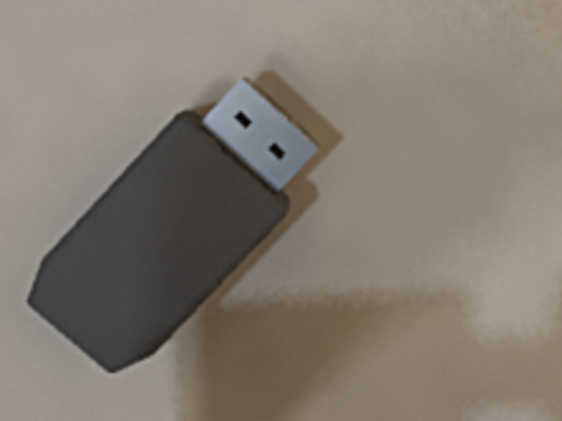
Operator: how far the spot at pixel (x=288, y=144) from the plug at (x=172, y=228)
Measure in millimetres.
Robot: 19 millimetres
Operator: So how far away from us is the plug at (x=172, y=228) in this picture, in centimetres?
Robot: 13.9 centimetres
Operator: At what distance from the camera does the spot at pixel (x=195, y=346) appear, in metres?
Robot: 0.153 metres
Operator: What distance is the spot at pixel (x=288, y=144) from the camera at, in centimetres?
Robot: 13.8 centimetres
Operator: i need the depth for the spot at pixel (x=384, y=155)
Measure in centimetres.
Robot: 14.5 centimetres
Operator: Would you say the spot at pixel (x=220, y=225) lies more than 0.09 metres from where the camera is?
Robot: yes
